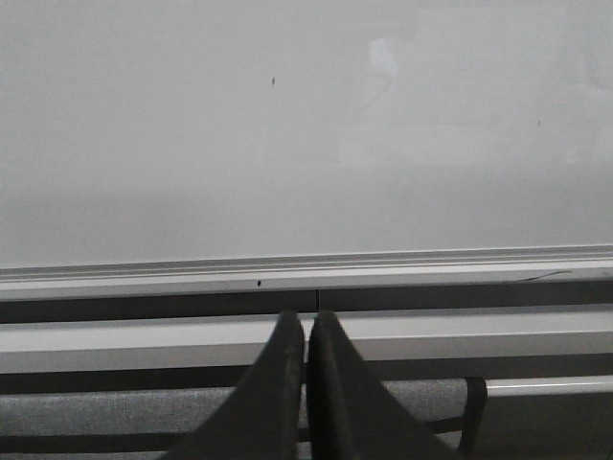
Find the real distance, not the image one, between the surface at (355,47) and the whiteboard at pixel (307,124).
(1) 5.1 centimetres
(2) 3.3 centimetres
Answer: (2) 3.3 centimetres
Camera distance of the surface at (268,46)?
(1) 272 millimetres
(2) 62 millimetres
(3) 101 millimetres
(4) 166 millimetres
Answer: (4) 166 millimetres
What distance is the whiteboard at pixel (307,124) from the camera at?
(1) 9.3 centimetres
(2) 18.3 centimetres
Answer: (2) 18.3 centimetres
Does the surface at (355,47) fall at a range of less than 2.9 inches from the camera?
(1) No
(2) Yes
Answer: (1) No
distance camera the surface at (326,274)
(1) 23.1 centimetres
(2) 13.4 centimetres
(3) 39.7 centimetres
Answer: (1) 23.1 centimetres
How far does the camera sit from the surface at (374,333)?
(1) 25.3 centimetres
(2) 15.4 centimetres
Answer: (1) 25.3 centimetres
